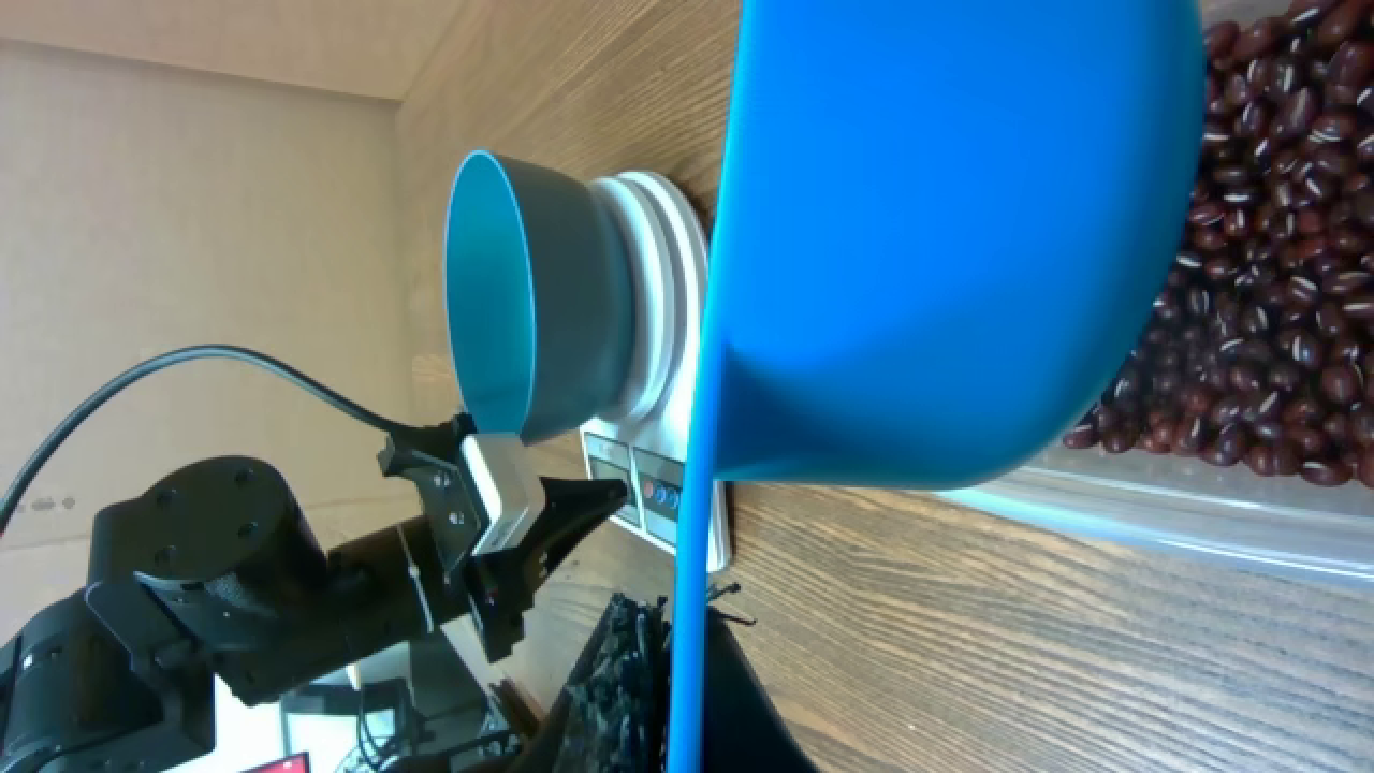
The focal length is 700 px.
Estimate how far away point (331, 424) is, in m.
1.10
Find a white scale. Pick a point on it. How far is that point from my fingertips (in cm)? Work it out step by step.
Where the fingertips would meet: pixel (679, 639), depth ≈ 9.5 cm
White scale: pixel (636, 432), depth ≈ 41.6 cm
Forward = object depth - fingertip depth = 41.6 - 9.5 = 32.1 cm
Right of the fingertips ≈ -2.6 cm
Down from the fingertips ≈ -0.6 cm
Distance = sqrt(forward^2 + right^2 + down^2) = sqrt(32.1^2 + (-2.6)^2 + (-0.6)^2) = 32.2 cm
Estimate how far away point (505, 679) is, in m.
0.77
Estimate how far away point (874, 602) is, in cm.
29.2
